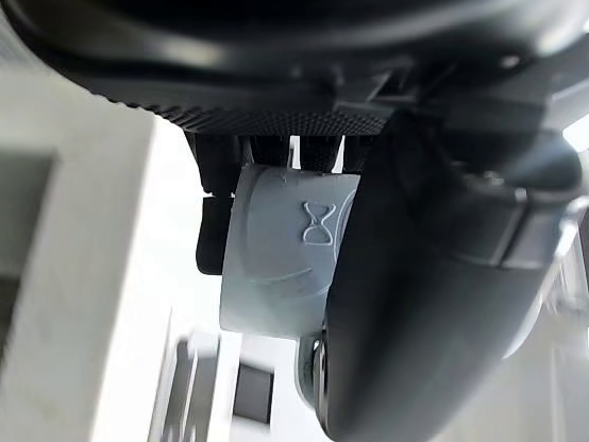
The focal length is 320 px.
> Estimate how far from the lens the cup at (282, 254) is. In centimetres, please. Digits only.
10.0
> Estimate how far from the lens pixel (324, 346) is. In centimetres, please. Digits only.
8.4
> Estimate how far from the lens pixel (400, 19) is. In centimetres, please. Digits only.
3.9
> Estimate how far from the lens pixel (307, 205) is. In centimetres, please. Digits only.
10.4
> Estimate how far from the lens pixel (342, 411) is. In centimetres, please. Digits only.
6.8
